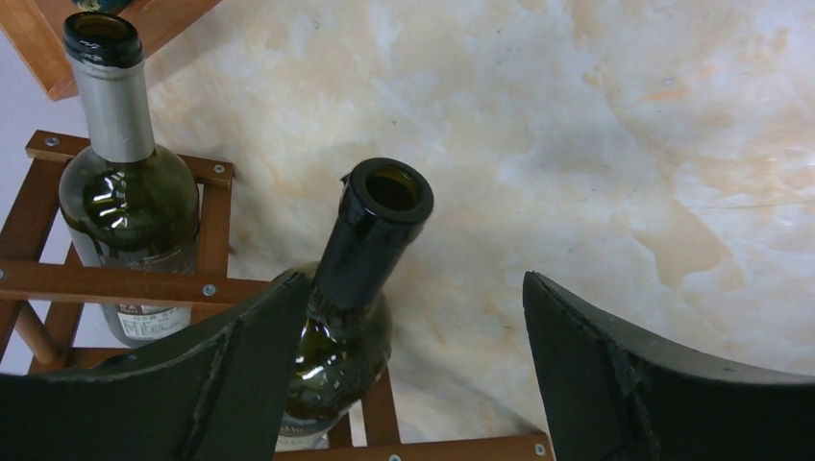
quick one: in the image, would the bottle at pixel (128,187) go down or up to get to the rack at pixel (61,283)?
1) up 2) down

2)

gripper close to the rack at pixel (61,283): should it move right or left to line up?
1) right 2) left

2)

If the gripper moves 4.7 cm forward, will its fingertips undershoot the bottle at pixel (128,187)?
1) Yes 2) No

1)

Would advancing the gripper 2 cm along its pointing direction leave the fingertips short of the point level with the rack at pixel (61,283)?
1) No 2) Yes

2)

To line up with the bottle at pixel (128,187), should the gripper slide right or left?
1) left 2) right

1)

